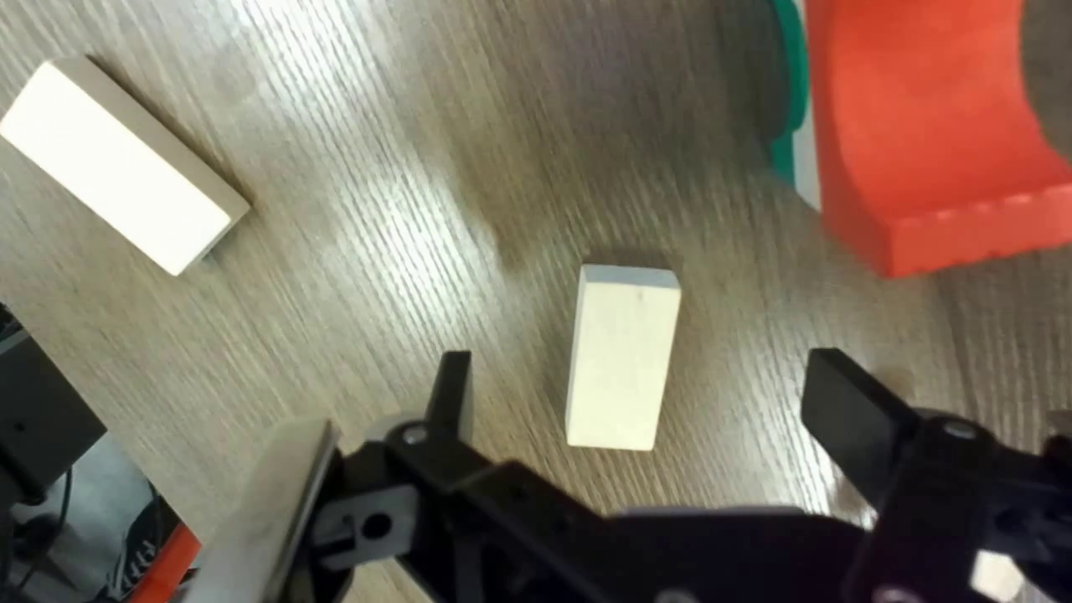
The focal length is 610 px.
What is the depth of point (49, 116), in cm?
16.4
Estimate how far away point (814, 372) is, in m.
0.150
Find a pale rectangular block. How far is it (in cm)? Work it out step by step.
Pixel: (76, 124)
Edges: (88, 206), (157, 122)
Size in the image = √((157 − 88)² + (206 − 122)²) = 109 px
Actual size ≈ 3.1 cm
Distance = focal length × actual size / size in the image = 610 × 3.1 / 109 = 17.3 cm
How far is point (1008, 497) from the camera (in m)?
0.100
